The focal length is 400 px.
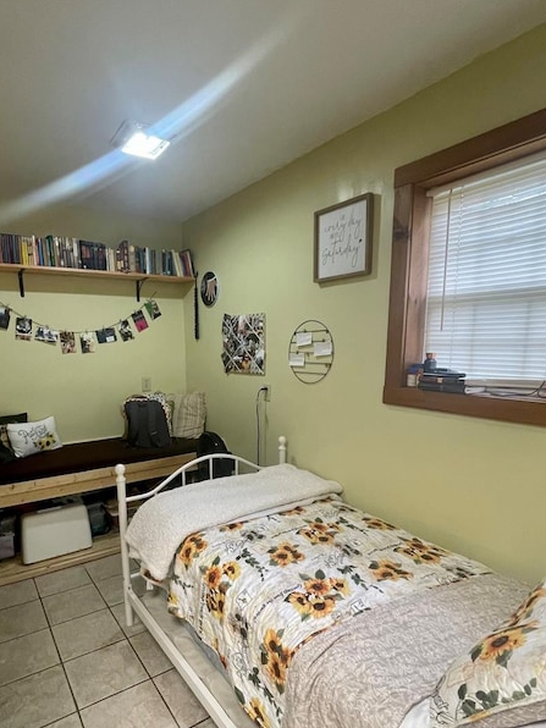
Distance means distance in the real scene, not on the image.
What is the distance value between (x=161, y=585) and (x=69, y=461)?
3.90 ft

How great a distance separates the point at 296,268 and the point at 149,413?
141 centimetres

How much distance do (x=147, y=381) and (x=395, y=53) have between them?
2.52 meters

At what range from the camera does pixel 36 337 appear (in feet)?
9.15

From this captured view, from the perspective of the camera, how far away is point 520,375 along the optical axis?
1.71 meters

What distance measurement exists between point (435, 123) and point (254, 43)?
0.80 meters

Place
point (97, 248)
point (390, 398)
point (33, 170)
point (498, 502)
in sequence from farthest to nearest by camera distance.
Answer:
point (97, 248) → point (33, 170) → point (390, 398) → point (498, 502)

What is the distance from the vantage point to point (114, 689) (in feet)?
4.97

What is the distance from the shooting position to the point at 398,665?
39.8 inches

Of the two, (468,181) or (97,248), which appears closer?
(468,181)

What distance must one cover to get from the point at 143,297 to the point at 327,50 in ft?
6.97

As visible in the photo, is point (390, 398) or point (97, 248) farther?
point (97, 248)

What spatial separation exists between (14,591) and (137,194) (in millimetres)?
2659

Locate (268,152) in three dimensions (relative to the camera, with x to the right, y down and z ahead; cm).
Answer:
(-5, -112, 236)

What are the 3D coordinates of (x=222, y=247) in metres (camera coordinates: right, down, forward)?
(-0.38, -0.81, 3.02)

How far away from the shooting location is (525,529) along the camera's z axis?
156 cm

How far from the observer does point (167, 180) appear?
2592 millimetres

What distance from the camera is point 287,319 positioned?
8.31 ft

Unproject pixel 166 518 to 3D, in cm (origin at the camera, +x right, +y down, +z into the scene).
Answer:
(-50, 73, 177)

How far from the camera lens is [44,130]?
197cm

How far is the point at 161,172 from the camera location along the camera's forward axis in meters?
2.49

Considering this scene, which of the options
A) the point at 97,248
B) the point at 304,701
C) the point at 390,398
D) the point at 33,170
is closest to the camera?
the point at 304,701

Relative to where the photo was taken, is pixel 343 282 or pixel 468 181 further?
pixel 343 282
